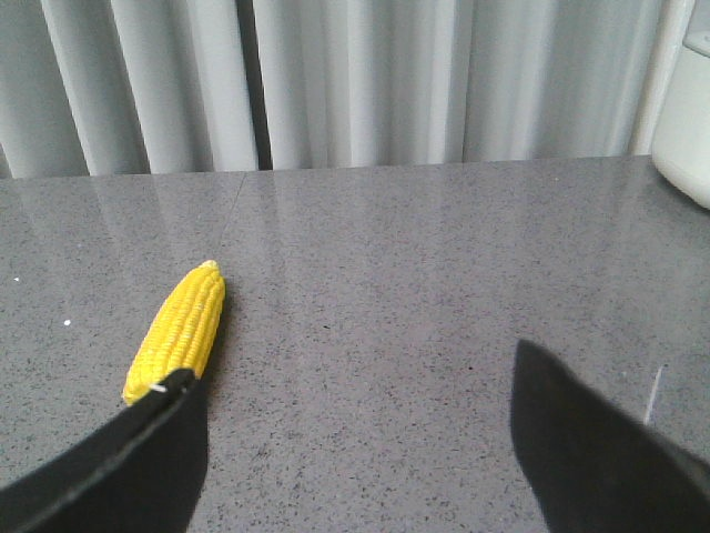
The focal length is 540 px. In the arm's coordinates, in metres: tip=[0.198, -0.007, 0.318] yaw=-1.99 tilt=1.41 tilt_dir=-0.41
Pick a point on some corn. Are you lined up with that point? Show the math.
Corn: at (179, 341)
Going straight down, the gripper lands: below the image
Offset right in the image ≈ -0.141 m
Offset up in the image ≈ 0.222 m
Image right, in the arm's axes = (cos(yaw), sin(yaw)) = (cos(-1.99), sin(-1.99)) = (-0.407, -0.913)
Image up, in the arm's axes = (-sin(yaw), cos(yaw)) = (0.913, -0.407)
Move = offset right × image right + offset up × image up = -0.141 × (-0.407, -0.913) + 0.222 × (0.913, -0.407) = (0.260, 0.038) m
New position = tip + move = (0.198, -0.007) + (0.260, 0.038) = (0.458, 0.031) m
Length of the move = √(0.260² + 0.038²) = 0.263 m
Lined up (within 0.02 m)? 0.263 ≥ 0.02, so no
